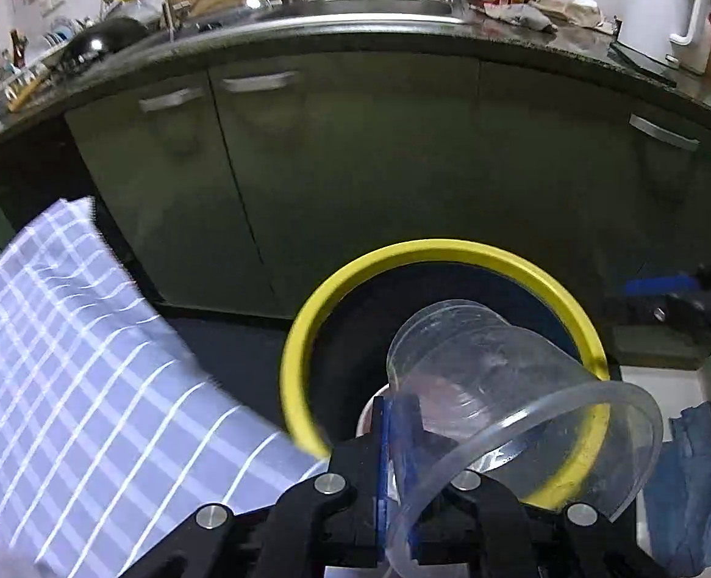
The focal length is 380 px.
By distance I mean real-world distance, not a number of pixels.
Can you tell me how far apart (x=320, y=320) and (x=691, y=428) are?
1.166 meters

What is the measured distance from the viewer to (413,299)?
33.9 centimetres

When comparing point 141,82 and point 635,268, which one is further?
point 635,268

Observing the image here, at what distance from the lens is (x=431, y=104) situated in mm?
487

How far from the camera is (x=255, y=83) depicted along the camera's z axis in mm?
487

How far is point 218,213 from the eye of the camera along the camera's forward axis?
73.9 cm

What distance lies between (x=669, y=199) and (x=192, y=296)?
116.9cm

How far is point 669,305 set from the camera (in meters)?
0.150

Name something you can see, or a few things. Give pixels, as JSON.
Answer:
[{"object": "clear plastic cup", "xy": [502, 392]}, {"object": "blue checked cloth", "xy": [57, 380]}]

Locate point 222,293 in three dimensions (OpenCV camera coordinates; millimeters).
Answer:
(-364, 9, 979)

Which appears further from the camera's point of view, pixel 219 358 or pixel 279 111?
pixel 219 358

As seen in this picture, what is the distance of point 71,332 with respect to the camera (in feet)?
0.732

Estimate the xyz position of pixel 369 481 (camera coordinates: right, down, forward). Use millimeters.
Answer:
(3, 44, 79)

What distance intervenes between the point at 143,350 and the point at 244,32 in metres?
0.512

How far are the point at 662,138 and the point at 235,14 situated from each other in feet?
3.191

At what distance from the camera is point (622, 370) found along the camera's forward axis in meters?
0.910

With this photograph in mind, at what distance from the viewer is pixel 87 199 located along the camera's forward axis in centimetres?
33.8

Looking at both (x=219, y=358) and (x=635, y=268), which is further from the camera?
(x=219, y=358)
